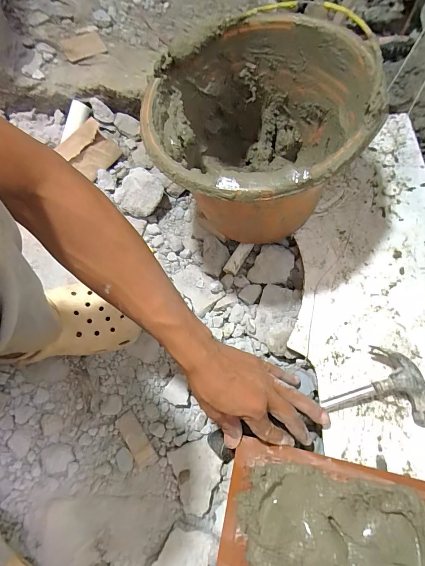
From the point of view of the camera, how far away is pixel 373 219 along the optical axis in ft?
1.647

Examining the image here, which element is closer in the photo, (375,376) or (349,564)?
(349,564)

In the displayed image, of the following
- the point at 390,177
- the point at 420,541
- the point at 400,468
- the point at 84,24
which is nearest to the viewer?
the point at 420,541

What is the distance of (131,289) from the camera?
12.45 inches

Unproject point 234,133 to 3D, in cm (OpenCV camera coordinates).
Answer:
(3.6, -25.1, 54.0)

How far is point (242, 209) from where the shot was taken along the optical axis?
1.295 feet

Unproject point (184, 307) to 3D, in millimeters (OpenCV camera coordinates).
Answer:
(-30, 27, 348)

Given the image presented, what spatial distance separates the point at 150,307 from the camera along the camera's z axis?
0.324 meters

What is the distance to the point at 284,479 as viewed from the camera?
0.371m

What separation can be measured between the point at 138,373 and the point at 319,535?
31.0cm

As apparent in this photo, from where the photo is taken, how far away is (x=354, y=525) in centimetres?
34.2

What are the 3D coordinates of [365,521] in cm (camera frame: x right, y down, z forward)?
(16.2, 25.2, 34.2)

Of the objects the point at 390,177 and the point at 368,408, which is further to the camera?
the point at 390,177

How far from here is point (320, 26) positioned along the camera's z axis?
0.403 metres

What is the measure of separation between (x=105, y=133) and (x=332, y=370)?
1.919 feet

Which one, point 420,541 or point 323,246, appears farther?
point 323,246

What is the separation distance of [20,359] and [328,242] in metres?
0.478

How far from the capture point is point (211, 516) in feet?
1.353

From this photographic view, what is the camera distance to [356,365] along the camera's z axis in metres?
0.421

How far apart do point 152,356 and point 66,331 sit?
13.2cm

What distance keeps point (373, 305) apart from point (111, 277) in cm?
35.4

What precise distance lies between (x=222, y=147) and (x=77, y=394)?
0.460m

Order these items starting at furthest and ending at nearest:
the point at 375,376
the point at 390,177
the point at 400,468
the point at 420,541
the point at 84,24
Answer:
the point at 84,24, the point at 390,177, the point at 375,376, the point at 400,468, the point at 420,541
